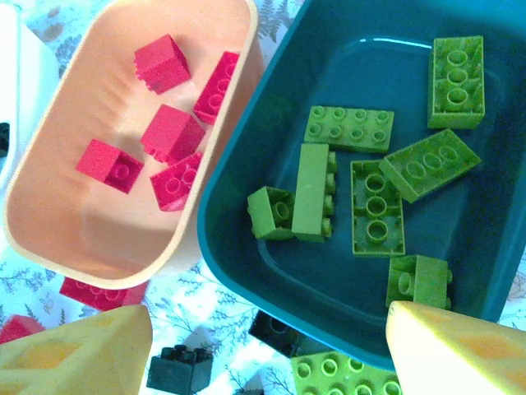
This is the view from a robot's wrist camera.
Someone directly behind the camera, looking where it looks, wants to face the orange tub @ x=104, y=238. Should they turn left or right?
(a) left
(b) right
=> a
If the left and right halves of the photo were swapped, would the long red plastic brick @ x=103, y=299 end up in the right half?
(a) yes
(b) no
=> a
